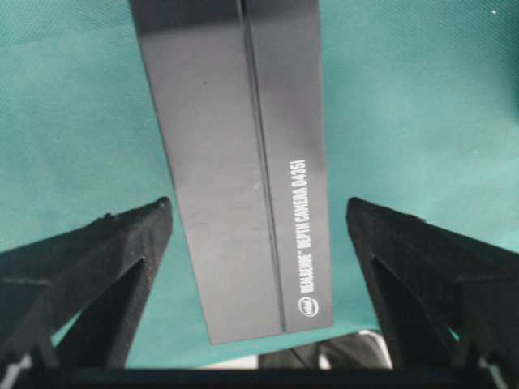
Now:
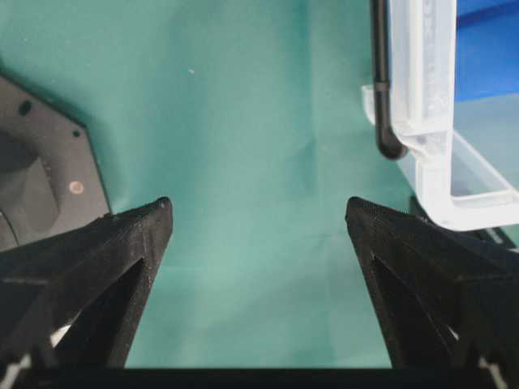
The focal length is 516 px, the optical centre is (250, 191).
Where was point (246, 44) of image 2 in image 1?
out of view
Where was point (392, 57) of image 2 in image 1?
out of view
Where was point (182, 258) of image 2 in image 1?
out of view
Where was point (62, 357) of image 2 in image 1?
on the gripper
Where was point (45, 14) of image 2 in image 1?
out of view
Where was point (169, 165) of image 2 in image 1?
out of view
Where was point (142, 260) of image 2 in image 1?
on the gripper
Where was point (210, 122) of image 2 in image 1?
out of view
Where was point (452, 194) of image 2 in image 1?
out of view
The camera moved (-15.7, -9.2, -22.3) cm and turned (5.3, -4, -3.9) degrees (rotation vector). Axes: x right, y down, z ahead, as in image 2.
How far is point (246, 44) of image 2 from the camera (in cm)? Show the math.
Match in image 1: out of view, so can't triangulate
Depth ≈ 38.2 cm
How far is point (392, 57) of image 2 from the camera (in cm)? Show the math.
Match in image 1: out of view, so can't triangulate
Depth ≈ 24.7 cm
